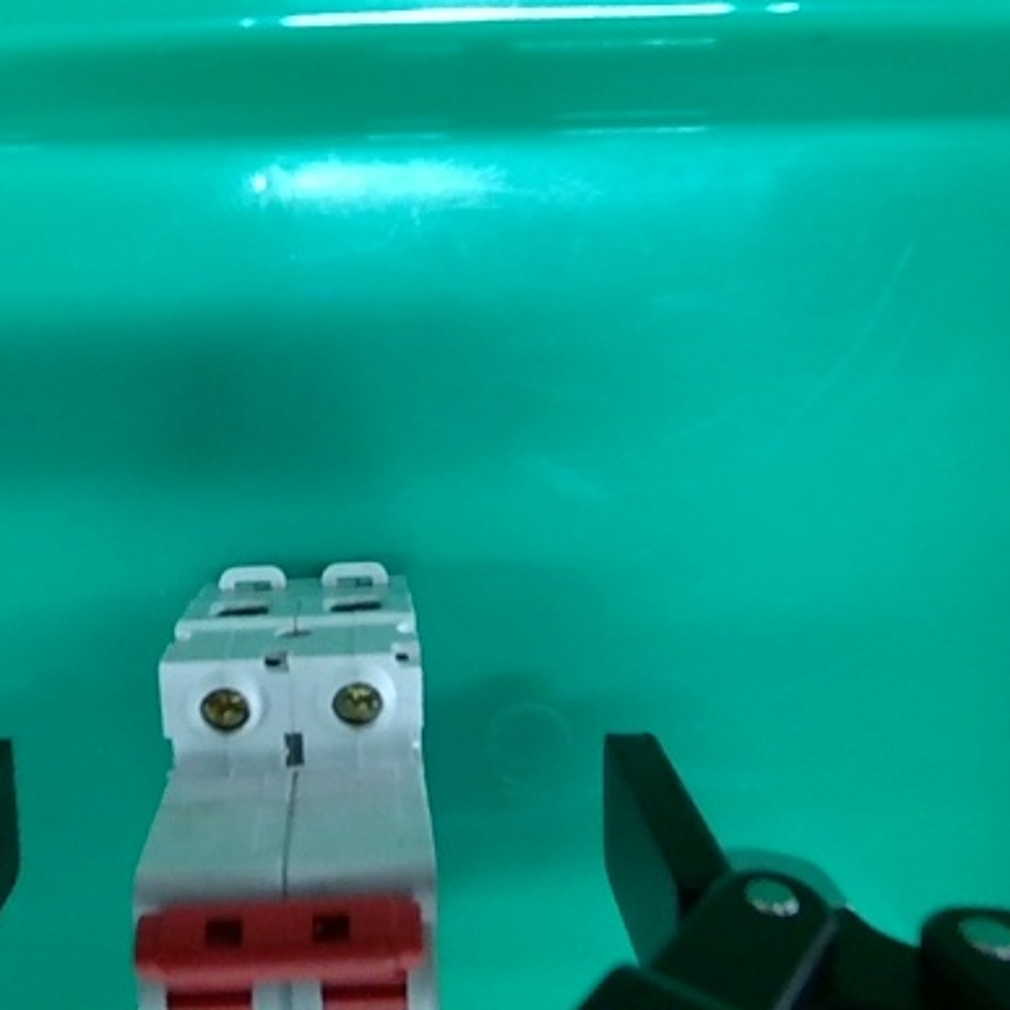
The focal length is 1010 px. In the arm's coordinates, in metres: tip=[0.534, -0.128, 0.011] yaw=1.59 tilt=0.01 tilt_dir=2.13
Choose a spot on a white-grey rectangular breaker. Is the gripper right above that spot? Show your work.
White-grey rectangular breaker: at (287, 805)
Spot straight below the gripper: (309, 755)
Offset right in the picture ≈ -0.002 m
Offset up in the picture ≈ 0.008 m (as if seen from straight overhead; perspective puts the point's pixel below the landing spot)
Picture right, in the arm's axes = (cos(yaw), sin(yaw)) = (cos(1.59), sin(1.59)) = (-0.019, 1.000)
Picture up, in the arm's axes = (-sin(yaw), cos(yaw)) = (-1.000, -0.019)
Move = offset right × picture right + offset up × picture up = -0.002 × (-0.019, 1.000) + 0.008 × (-1.000, -0.019) = (-0.008, -0.002) m
Goal = tip + move = (0.534, -0.128) + (-0.008, -0.002) = (0.526, -0.130) m
Length of the move = √((-0.008)² + (-0.002)²) = 0.008 m
Lined up (within 0.02 m)? 0.008 < 0.02, so yes
